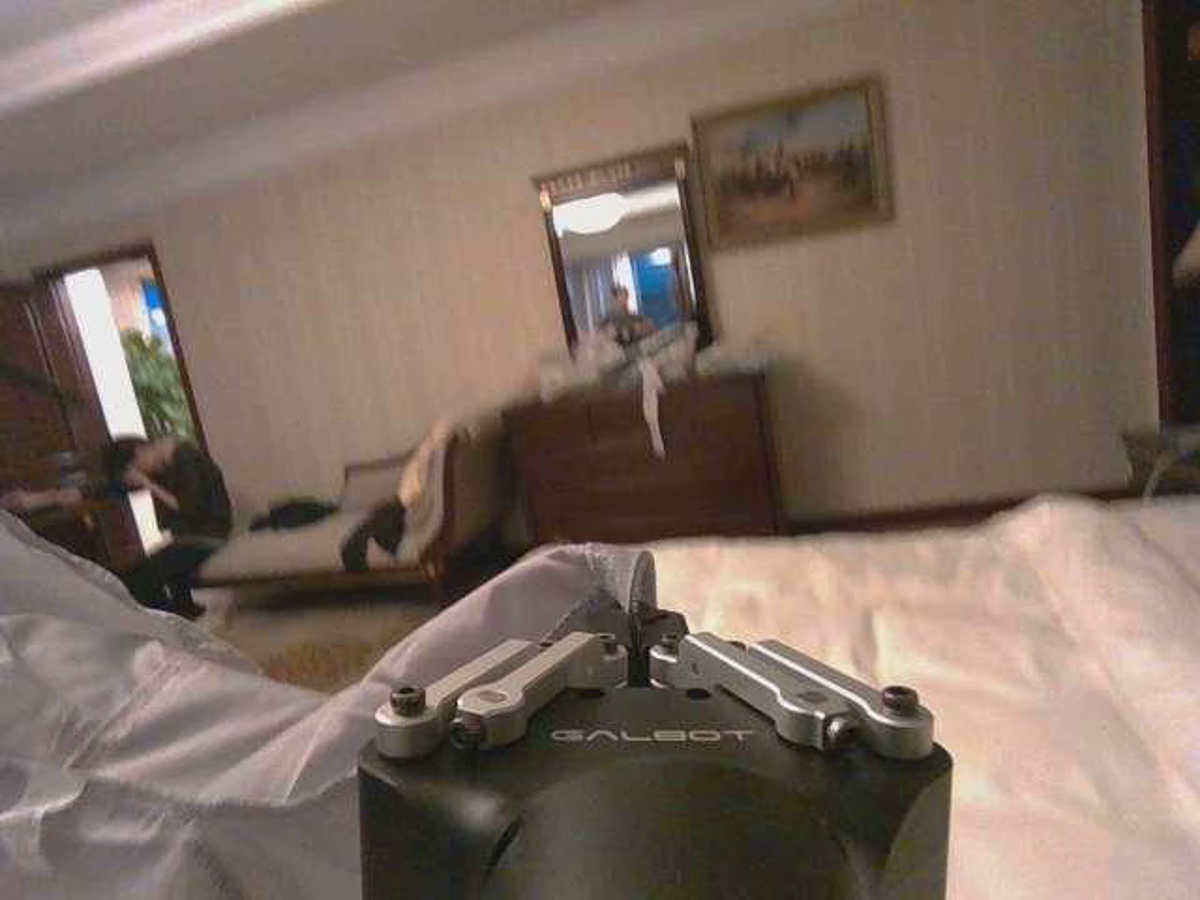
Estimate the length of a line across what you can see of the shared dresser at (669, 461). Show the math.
Physical size: about 113.8 cm
Edge pixels: (520, 477), (772, 451)
Size in pixels = sqrt((772 - 520)^2 + (477 - 451)^2) = 253 px
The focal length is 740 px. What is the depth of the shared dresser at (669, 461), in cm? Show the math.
Distance from the camera = focal length * physical size / size in pixels = 740 * 113.8 / 253 = 332.9 cm
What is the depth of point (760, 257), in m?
3.416
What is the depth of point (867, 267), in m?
3.303
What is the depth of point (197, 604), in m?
3.799
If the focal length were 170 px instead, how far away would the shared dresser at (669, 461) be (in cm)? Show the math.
Distance from the camera = focal length * physical size / size in pixels = 170 * 113.8 / 253 = 76.5 cm
